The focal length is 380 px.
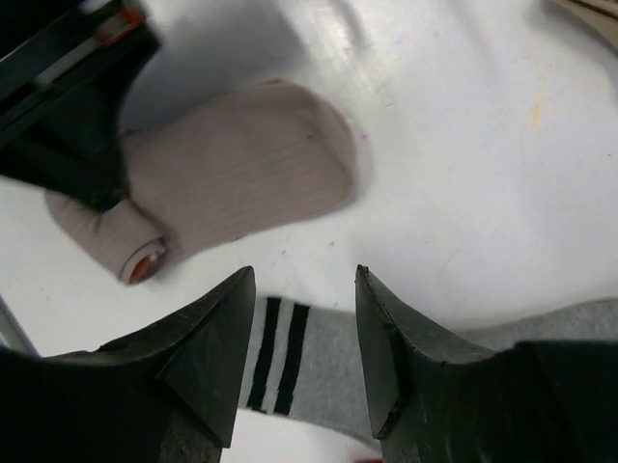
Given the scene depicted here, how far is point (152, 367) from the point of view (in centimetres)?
6.1

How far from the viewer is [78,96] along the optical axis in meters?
0.170

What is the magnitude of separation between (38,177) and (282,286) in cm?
14.6

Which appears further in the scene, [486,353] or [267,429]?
[267,429]

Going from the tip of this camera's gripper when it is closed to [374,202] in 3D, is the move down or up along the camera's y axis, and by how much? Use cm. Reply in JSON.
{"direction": "up", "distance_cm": 3.5}

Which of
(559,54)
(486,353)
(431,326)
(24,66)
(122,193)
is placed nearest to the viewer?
(486,353)

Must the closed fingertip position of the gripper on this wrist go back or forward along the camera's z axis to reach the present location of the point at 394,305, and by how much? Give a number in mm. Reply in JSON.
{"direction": "back", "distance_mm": 46}

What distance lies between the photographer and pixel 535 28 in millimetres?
204

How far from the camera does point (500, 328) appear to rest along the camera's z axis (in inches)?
9.09

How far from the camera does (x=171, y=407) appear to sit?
6.9 centimetres

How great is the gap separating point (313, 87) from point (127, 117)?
0.396ft

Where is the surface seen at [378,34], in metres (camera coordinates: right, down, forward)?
(0.035, -0.111, 0.214)

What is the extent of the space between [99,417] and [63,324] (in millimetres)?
270

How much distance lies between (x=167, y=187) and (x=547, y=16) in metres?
0.241

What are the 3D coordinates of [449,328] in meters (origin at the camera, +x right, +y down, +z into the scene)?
(0.083, 0.062, 0.237)

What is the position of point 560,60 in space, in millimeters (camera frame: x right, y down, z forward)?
(133, -93, 205)

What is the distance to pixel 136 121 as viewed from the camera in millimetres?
241

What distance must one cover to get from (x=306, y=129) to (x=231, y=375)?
15.6cm

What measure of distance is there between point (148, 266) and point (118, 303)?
0.054 meters

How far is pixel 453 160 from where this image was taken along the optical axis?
0.724ft

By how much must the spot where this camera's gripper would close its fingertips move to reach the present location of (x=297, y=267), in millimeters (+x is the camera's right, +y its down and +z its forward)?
(-7, 6, 94)

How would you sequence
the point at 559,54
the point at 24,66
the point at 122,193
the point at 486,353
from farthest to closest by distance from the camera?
the point at 122,193, the point at 559,54, the point at 24,66, the point at 486,353

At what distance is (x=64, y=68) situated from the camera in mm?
147

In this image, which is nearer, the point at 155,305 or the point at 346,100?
the point at 346,100

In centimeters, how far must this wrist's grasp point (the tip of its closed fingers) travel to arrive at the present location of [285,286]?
10.0

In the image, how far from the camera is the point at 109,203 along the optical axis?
9.01 inches
